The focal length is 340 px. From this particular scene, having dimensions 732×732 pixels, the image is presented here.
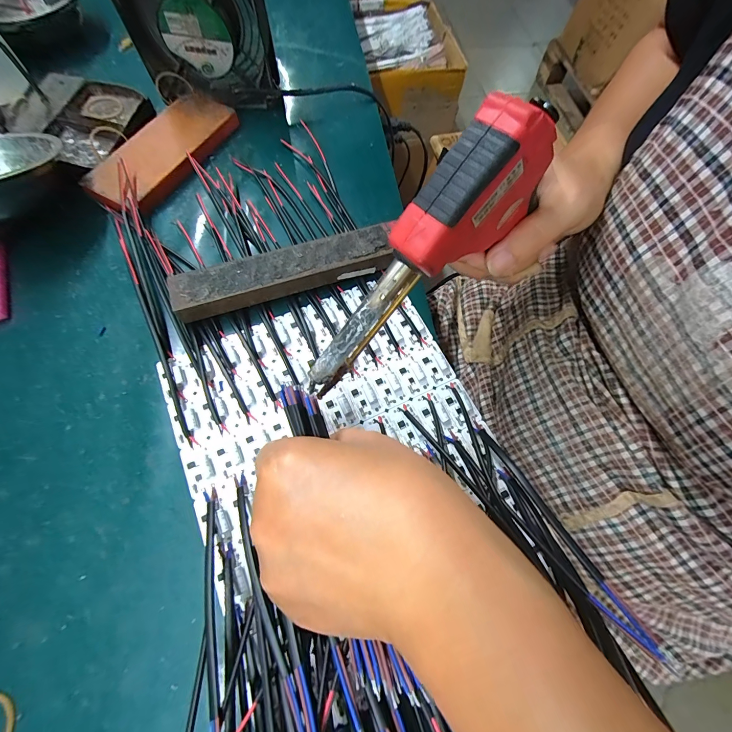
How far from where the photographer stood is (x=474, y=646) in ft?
0.322

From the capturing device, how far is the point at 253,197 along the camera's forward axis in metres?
0.312

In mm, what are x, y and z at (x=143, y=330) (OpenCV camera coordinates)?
(-172, -27, 260)

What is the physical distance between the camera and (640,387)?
0.668 feet

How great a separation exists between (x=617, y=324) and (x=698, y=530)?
13.1 cm

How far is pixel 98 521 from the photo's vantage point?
8.23 inches

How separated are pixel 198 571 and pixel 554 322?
12.03 inches

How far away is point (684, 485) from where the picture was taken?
0.207m

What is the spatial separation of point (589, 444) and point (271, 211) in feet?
1.056

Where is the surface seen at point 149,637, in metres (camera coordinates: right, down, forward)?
(-0.121, 0.151, 0.187)

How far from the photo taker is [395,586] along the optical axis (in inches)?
4.48

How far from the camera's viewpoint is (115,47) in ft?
1.297

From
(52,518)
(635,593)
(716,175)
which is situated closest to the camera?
(716,175)

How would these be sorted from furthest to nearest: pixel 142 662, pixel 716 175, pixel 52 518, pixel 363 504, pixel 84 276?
pixel 84 276 > pixel 52 518 > pixel 142 662 > pixel 716 175 > pixel 363 504

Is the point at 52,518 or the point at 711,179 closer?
the point at 711,179

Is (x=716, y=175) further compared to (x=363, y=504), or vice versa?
(x=716, y=175)

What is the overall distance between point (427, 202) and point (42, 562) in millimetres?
297

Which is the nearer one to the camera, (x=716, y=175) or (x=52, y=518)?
(x=716, y=175)

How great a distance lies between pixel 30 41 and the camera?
37.0 centimetres

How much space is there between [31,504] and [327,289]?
0.241 meters

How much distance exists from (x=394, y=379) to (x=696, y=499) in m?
0.197

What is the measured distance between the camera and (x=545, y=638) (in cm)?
9.4

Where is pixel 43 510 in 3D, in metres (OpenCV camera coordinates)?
(-0.202, 0.091, 0.210)
